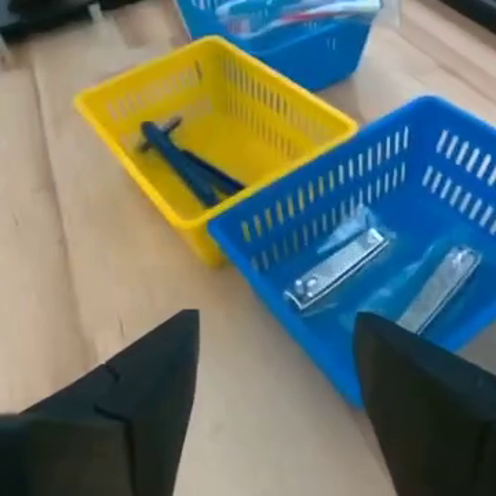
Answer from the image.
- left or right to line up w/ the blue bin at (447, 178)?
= right
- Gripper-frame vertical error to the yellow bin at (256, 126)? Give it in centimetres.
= up by 2.6
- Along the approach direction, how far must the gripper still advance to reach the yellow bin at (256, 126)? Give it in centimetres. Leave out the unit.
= 23.3
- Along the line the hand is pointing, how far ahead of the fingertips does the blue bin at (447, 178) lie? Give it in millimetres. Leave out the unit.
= 162
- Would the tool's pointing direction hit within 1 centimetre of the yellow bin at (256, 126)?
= no
